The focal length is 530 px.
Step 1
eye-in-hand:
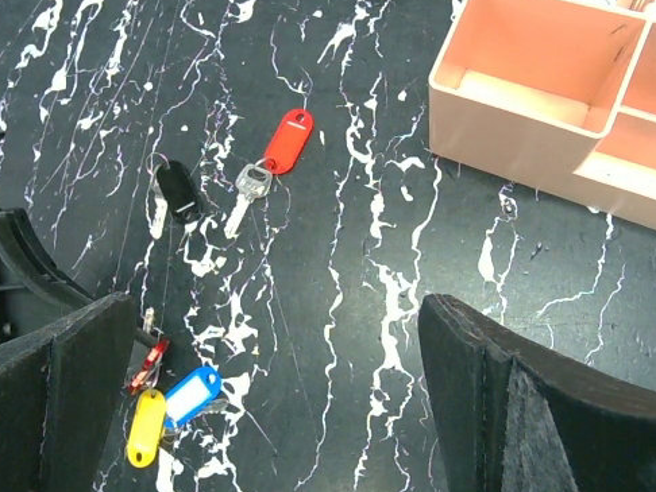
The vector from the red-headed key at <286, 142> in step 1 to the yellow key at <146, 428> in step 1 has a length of eight inches.
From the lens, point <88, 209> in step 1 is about fifteen inches away.
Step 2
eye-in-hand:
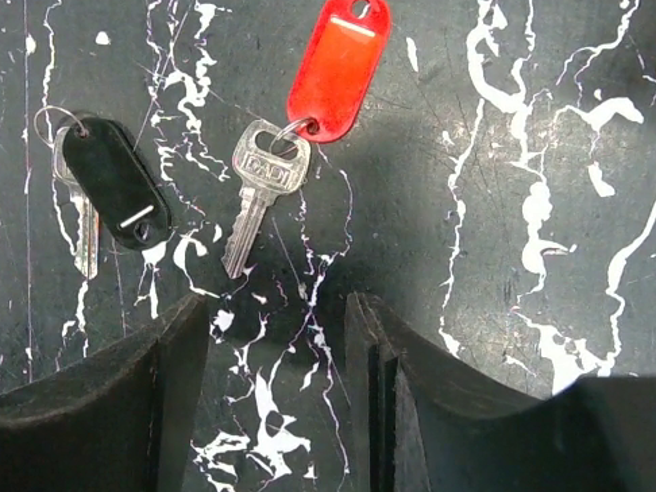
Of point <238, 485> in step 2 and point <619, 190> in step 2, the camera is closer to point <619, 190> in step 2.
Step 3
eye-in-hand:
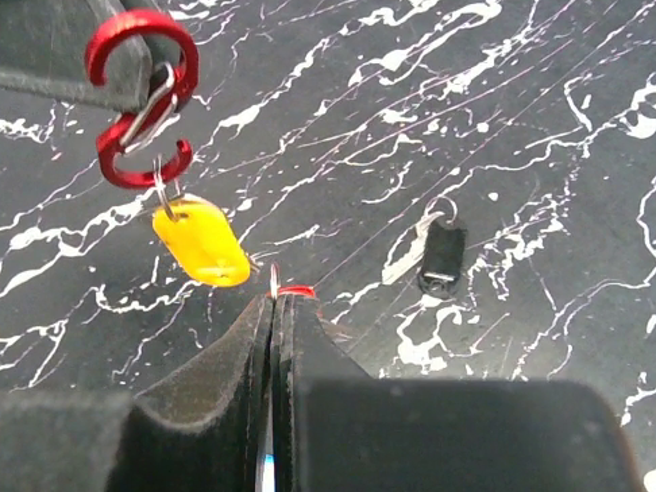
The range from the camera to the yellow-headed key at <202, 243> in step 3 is six inches.
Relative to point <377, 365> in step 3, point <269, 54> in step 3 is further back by four inches.
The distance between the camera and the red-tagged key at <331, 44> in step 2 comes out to six inches.
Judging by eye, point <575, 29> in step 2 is six inches from the camera.
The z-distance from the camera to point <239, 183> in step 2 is seven inches.
